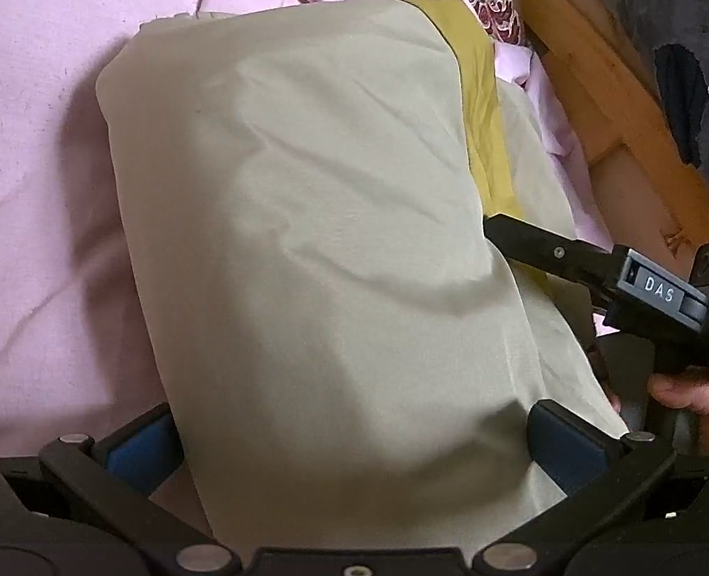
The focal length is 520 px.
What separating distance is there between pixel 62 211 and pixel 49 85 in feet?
0.16

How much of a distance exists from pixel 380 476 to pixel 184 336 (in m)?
0.06

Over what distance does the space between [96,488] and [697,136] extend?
1.467 feet

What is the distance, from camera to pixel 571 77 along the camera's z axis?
460mm

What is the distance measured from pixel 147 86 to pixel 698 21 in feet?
1.33

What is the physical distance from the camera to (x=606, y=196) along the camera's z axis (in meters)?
0.47

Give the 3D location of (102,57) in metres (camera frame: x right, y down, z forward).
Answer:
(-0.097, -0.088, 0.169)

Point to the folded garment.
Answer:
[311,234]

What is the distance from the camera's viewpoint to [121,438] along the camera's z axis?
0.349 feet

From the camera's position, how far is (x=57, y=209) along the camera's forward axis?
0.14 meters

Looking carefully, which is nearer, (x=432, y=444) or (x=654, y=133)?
(x=432, y=444)

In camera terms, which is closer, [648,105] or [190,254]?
[190,254]

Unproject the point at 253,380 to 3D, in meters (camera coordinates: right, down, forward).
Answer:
(-0.025, 0.023, 0.125)

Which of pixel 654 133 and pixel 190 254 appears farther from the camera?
pixel 654 133

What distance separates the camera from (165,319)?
5.37 inches

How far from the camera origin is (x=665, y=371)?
0.24 metres

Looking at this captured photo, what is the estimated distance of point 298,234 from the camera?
132 mm

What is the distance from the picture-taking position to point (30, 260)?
13.3 cm
